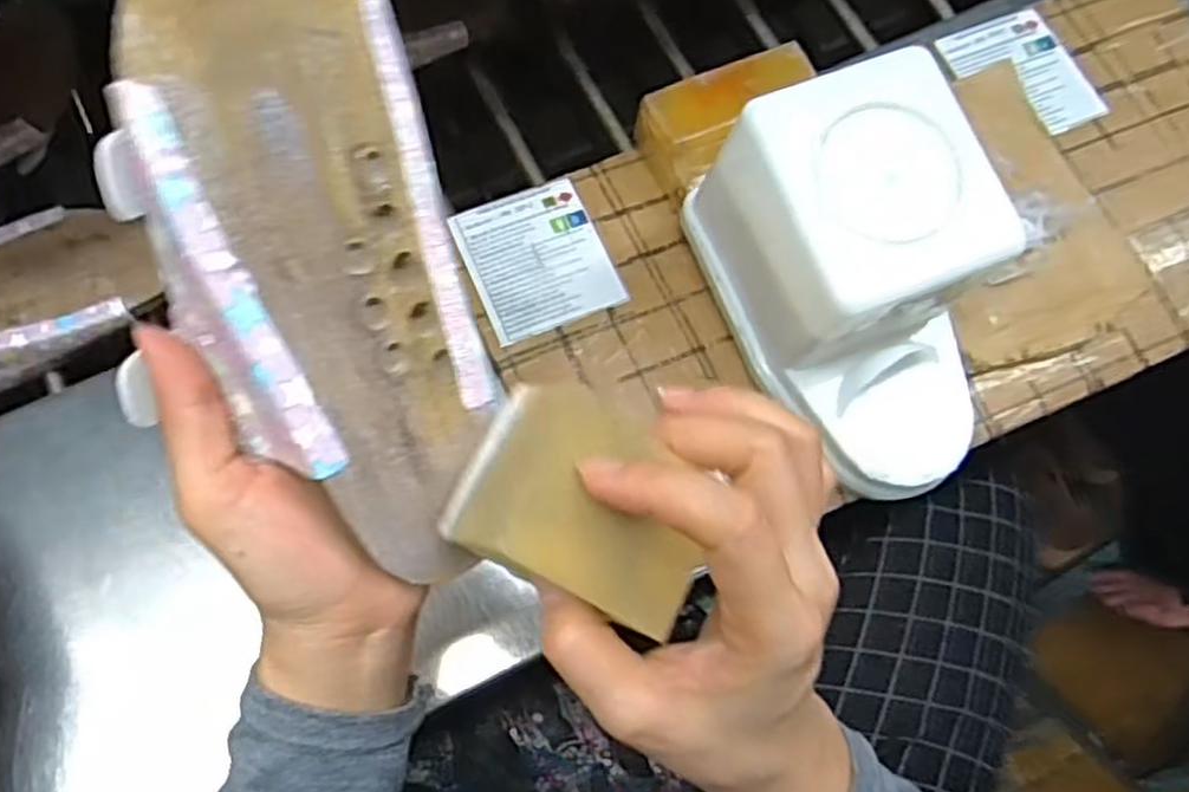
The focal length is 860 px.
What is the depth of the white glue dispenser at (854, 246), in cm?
41.3
